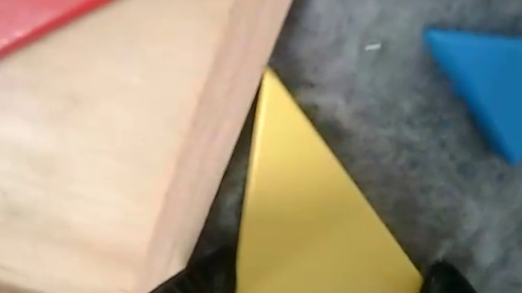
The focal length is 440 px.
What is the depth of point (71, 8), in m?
0.087
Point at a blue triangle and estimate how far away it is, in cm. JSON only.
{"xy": [514, 87], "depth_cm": 8.8}
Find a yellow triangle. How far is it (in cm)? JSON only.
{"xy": [310, 252], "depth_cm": 10.8}
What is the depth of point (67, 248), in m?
0.114
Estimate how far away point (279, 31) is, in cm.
9.1
